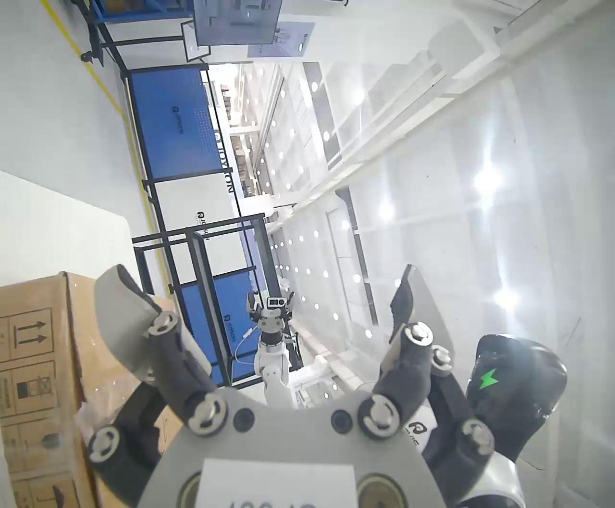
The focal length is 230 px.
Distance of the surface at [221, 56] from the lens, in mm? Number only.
2773
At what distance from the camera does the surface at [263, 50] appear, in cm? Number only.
289.7
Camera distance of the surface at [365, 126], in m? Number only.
4.071
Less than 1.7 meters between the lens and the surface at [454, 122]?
No.
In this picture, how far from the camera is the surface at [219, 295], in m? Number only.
3.065
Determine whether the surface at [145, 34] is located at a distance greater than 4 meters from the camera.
No.
